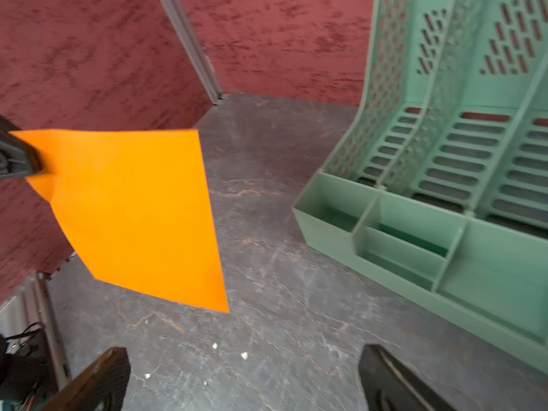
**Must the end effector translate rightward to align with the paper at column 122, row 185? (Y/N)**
N

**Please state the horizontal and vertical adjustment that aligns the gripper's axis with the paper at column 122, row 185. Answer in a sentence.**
Move 62 millimeters left and 45 millimeters up.

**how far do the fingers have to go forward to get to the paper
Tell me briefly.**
58 millimeters ahead.

